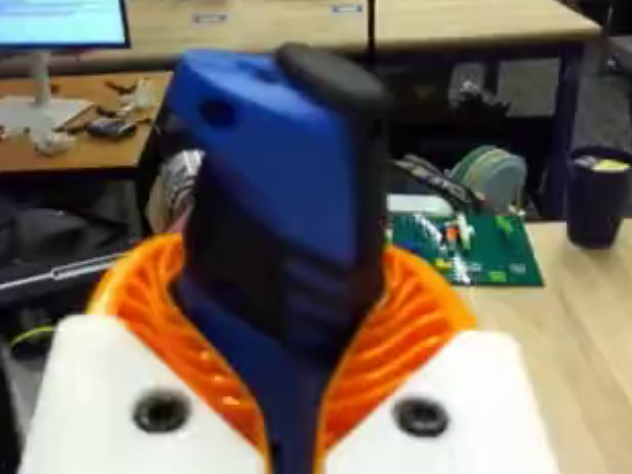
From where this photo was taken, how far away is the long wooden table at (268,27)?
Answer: approximately 2.43 m
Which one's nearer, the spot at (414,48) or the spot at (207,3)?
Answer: the spot at (414,48)
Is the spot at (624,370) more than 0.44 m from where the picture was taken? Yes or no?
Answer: yes
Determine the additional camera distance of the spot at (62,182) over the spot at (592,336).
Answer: approximately 0.71 m
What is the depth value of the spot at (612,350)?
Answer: approximately 0.73 m
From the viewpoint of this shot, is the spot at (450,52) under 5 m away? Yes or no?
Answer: yes
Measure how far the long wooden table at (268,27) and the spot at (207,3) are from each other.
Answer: approximately 0.55 m
